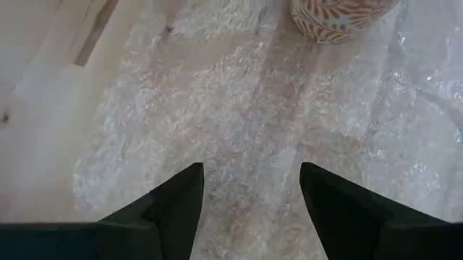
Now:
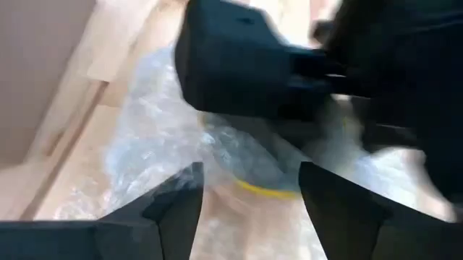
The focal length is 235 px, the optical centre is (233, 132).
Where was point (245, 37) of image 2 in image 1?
moved
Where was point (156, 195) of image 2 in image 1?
on the gripper
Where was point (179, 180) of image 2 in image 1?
on the gripper
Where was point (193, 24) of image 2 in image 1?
moved
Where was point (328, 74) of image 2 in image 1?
moved
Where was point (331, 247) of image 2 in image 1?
on the gripper
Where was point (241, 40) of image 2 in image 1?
moved
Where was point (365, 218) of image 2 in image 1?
on the gripper
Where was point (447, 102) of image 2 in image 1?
moved
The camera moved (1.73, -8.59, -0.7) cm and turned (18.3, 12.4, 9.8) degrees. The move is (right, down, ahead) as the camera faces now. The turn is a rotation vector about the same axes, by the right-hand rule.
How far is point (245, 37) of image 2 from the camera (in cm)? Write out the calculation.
Same point in image 1: it moved, so can't triangulate
Depth ≈ 9.6 cm
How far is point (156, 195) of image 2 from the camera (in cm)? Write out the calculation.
Same point in image 1: it moves with the camera, so can't triangulate
Depth ≈ 7.1 cm
